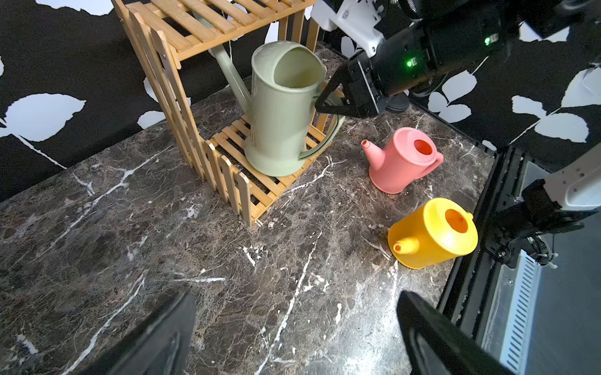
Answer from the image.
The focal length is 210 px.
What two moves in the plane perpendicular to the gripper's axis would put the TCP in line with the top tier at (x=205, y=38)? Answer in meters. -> The sideways and vertical offset from the gripper's axis to the top tier at (x=205, y=38) is 0.102 m left and 0.117 m up.
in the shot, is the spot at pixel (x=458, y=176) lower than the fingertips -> No.
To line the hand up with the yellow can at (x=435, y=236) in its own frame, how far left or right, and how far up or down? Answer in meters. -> Aligning the claw with the yellow can at (x=435, y=236) in the gripper's frame takes 0.227 m right and 0.140 m down.
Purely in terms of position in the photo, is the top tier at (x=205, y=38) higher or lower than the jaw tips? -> In the photo, the top tier at (x=205, y=38) appears higher than the jaw tips.
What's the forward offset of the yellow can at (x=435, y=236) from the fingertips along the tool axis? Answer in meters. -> The fingertips would draw level with the yellow can at (x=435, y=236) after a forward move of 0.203 m.
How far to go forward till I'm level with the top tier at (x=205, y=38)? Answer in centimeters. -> Depth-wise, along the approach, the top tier at (x=205, y=38) lies in front of the fingers by 22.1 cm.
